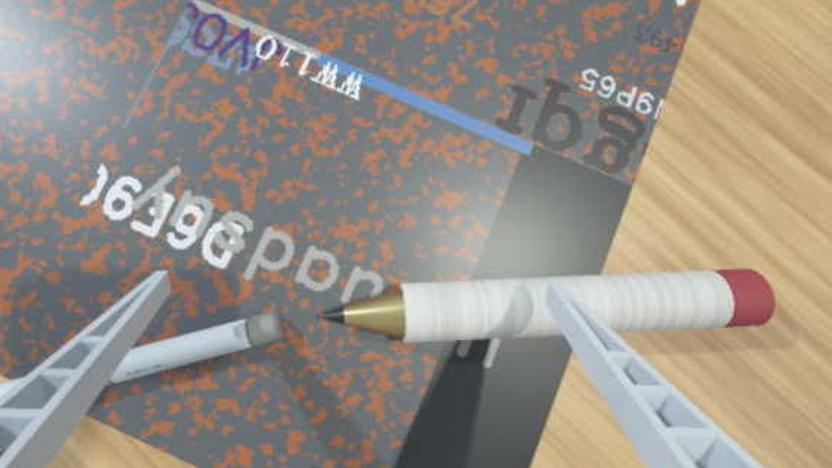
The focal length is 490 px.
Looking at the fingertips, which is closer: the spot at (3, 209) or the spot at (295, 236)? the spot at (295, 236)
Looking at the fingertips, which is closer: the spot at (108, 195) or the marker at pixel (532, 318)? the marker at pixel (532, 318)
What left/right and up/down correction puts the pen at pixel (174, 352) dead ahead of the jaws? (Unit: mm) 53 millimeters left, 24 millimeters down
